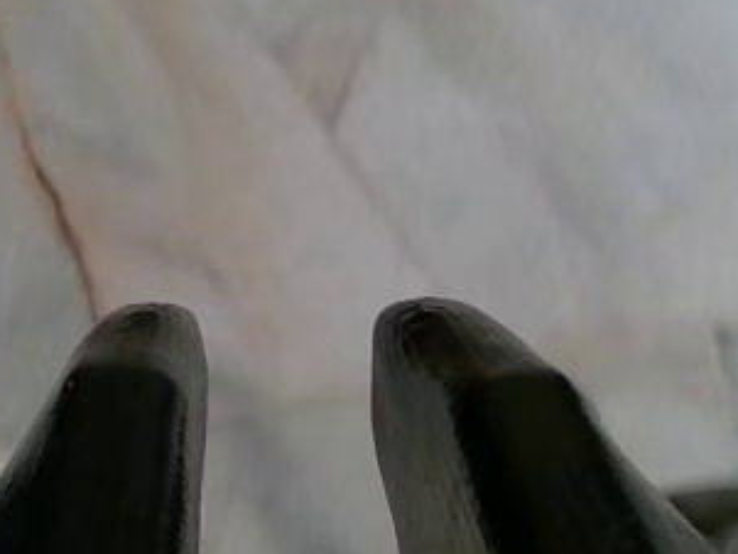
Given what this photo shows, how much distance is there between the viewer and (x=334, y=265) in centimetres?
69.1

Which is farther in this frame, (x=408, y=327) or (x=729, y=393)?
(x=729, y=393)

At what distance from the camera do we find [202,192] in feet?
2.31

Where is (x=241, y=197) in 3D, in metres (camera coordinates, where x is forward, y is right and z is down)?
(0.701, -0.091, -0.056)

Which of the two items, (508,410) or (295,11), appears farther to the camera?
(295,11)

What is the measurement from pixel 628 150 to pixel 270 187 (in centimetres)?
24.3

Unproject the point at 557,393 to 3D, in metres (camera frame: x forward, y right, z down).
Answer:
(0.075, 0.013, 0.008)

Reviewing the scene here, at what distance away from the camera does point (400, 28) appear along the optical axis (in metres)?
0.72

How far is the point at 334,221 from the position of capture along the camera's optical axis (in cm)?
69.7

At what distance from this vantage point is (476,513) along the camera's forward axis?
0.225ft

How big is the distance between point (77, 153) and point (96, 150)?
15 mm

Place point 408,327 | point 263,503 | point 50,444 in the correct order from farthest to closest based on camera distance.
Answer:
point 263,503
point 408,327
point 50,444

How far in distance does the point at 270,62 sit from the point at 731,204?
32.6 cm

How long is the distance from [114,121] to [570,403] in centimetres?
68.5

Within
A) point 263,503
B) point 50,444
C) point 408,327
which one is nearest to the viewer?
point 50,444

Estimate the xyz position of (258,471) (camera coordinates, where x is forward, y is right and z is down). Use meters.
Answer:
(0.663, -0.074, 0.130)

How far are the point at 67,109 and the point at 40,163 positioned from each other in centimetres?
4.6

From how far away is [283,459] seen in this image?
2.181ft

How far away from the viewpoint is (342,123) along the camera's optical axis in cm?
71.0

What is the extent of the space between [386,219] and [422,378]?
0.62 metres

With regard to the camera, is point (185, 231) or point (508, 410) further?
point (185, 231)

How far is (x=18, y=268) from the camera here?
69.6 centimetres

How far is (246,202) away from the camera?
70.0 cm
